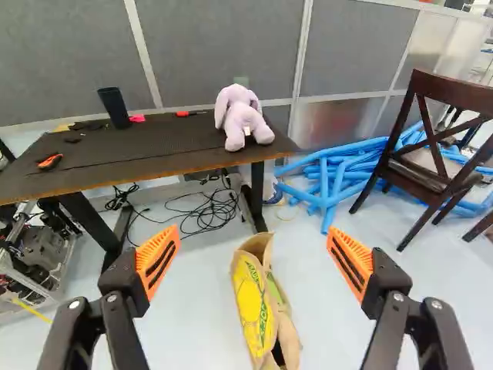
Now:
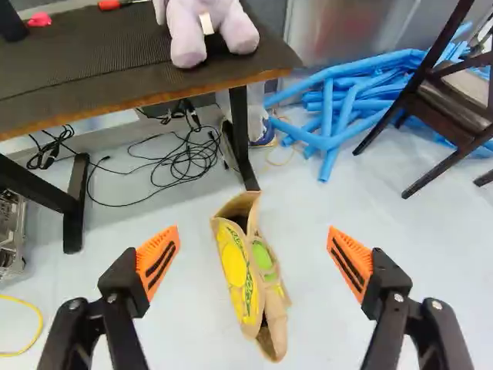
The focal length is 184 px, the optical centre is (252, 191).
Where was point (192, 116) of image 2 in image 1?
[226, 179]
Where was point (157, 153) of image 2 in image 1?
[187, 207]
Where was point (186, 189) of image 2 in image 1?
[208, 236]
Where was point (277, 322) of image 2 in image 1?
[290, 344]
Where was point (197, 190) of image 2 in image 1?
[218, 238]
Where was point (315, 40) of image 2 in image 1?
[310, 133]
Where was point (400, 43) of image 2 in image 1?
[375, 133]
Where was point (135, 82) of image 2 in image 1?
[203, 158]
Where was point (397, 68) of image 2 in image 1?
[376, 150]
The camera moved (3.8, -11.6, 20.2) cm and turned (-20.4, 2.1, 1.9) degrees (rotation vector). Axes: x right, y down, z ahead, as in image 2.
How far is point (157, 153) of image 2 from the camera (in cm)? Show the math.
Match in image 1: (187, 207)
Lens distortion: small
Corrected for the turn = (187, 207) rotated by (20.4, -2.1, -1.9) degrees = (177, 142)
Shift in x = 177 - 157 = 20 px
Pixels from centre = 177 - 252 = -75 px
Depth = (focal length · move right - pixels from centre · move ahead) / shift = (184 · 3.8 - (-75) · 20.2) / 20 = (699.2 - (-1515)) / 20 = 2214.2 / 20 = 110.7 cm
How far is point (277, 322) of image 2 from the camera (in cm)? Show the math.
Match in image 1: (290, 344)
Lens distortion: small
Corrected for the turn = (290, 344) rotated by (20.4, -2.1, -1.9) degrees = (280, 254)
Shift in y = 254 - 322 = -68 px
Pixels from centre = 254 - 191 = 63 px
Depth = (focal length · move down - pixels from centre · move ahead) / shift = (184 · (-11.6) - 63 · 20.2) / (-68) = (-2134.4 - 1272.6) / (-68) = -3407 / (-68) = 50.1 cm
